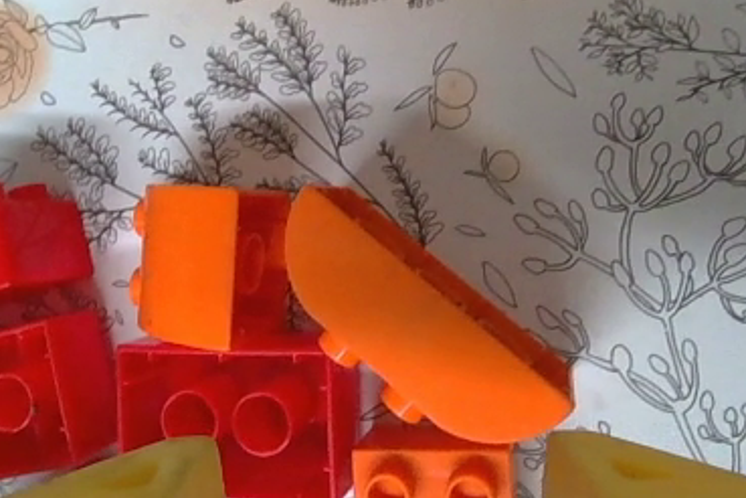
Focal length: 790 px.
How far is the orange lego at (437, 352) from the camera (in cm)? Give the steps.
Actual span ≈ 5.8 cm
Edges: (287, 230), (537, 434)
Span in the image = √((537 − 287)² + (434 − 230)²) = 323 px
Distance = focal length × actual span ÷ span in the image = 790 × 5.8 ÷ 323 = 14.2 cm
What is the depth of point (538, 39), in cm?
17.3
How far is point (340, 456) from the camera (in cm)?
15.7
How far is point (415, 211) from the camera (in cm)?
17.7
